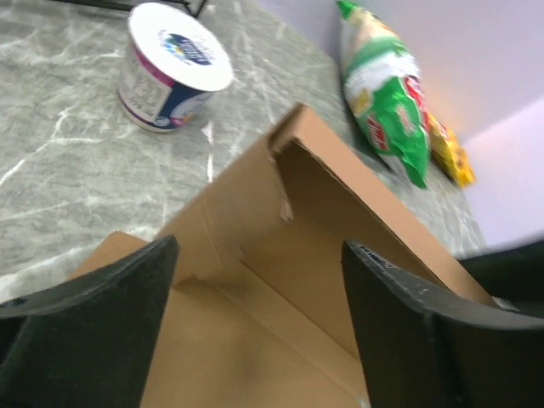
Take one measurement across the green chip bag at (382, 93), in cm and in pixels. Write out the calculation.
Real span: about 9.7 cm
Opposite edges: (348, 101), (420, 86)
Span in pixels = sqrt((420 - 348)^2 + (101 - 86)^2) = 74 px
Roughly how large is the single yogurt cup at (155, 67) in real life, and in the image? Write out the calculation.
Real span: about 8.1 cm
Opposite edges: (119, 98), (204, 27)
Span in pixels = sqrt((204 - 119)^2 + (98 - 27)^2) = 111 px
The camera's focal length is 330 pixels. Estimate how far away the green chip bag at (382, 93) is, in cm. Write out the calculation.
Depth = focal length * real span / span in pixels = 330 * 9.7 / 74 = 43.3 cm
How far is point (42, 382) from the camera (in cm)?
6.7
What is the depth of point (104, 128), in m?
0.230
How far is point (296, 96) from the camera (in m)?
0.424
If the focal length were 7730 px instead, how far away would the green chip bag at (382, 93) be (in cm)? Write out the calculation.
Depth = focal length * real span / span in pixels = 7730 * 9.7 / 74 = 1013.3 cm
